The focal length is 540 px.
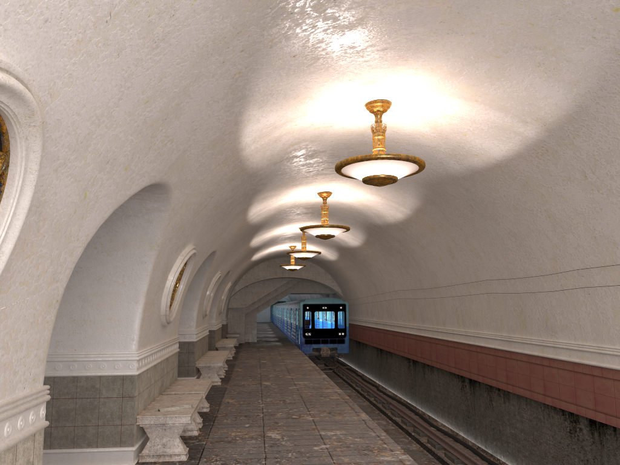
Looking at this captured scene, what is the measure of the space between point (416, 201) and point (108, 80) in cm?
758

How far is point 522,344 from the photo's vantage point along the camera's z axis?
8534mm

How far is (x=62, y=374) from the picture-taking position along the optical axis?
19.6ft

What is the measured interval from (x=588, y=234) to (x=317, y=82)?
12.2 feet

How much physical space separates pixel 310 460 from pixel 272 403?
370 cm

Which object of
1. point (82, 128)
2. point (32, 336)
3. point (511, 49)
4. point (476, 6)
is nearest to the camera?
point (82, 128)

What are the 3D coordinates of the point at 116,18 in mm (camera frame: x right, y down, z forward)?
(-898, -993, 2491)

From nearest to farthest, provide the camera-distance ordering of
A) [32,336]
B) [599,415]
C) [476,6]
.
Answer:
[32,336], [476,6], [599,415]

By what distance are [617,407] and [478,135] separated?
3606 mm

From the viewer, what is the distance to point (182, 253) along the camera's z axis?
7.52 meters

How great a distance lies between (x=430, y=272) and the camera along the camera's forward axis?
12.2 metres

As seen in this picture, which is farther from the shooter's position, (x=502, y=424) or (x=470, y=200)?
(x=502, y=424)

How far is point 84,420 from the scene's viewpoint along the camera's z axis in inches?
235

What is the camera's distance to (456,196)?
8.48 metres

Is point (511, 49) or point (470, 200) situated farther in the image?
point (470, 200)

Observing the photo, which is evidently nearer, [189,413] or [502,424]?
[189,413]

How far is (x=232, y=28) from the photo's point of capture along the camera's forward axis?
3.45m

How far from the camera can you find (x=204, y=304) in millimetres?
13234

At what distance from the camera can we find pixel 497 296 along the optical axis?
925 centimetres

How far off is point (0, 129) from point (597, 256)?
6.28 meters

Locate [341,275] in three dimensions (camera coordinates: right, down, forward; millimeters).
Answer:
(1313, 1797, 22610)

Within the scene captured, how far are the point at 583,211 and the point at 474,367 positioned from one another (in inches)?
202

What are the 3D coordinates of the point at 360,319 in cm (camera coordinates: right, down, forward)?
(205, 352, 2178)
